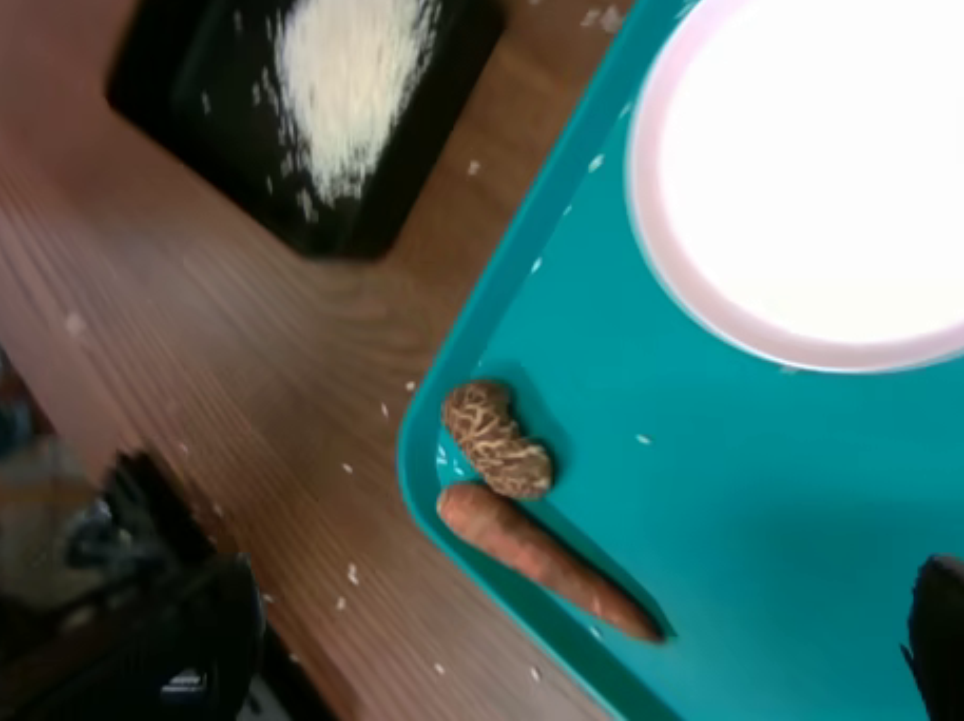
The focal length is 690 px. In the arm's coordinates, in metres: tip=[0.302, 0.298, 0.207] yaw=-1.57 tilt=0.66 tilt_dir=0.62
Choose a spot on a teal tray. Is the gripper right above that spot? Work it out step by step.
Teal tray: pixel (811, 477)
Spot straight below the gripper: (789, 464)
Offset right in the image: about 0.008 m
Offset up in the image: about -0.005 m
Image right, in the arm's axes = (cos(yaw), sin(yaw)) = (cos(-1.57), sin(-1.57)) = (0.001, -1.000)
Image up, in the arm's axes = (-sin(yaw), cos(yaw)) = (1.000, 0.001)
Move = offset right * image right + offset up * image up = 0.008 * (0.001, -1.000) + (-0.005) * (1.000, 0.001) = (-0.005, -0.008) m
Goal = tip + move = (0.302, 0.298) + (-0.005, -0.008) = (0.297, 0.290) m
Distance to move = sqrt((-0.005)^2 + (-0.008)^2) = 0.009 m
Lined up (within 0.02 m)? 0.009 < 0.02, so yes
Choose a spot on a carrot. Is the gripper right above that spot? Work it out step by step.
Carrot: pixel (488, 521)
Spot straight below the gripper: (789, 464)
Offset right in the image: about -0.137 m
Offset up in the image: about -0.032 m
Image right, in the arm's axes = (cos(yaw), sin(yaw)) = (cos(-1.57), sin(-1.57)) = (0.001, -1.000)
Image up, in the arm's axes = (-sin(yaw), cos(yaw)) = (1.000, 0.001)
Move = offset right * image right + offset up * image up = -0.137 * (0.001, -1.000) + (-0.032) * (1.000, 0.001) = (-0.032, 0.137) m
Goal = tip + move = (0.302, 0.298) + (-0.032, 0.137) = (0.270, 0.435) m
Distance to move = sqrt((-0.032)^2 + 0.137^2) = 0.141 m
Lined up (within 0.02 m)? 0.141 >= 0.02, so no
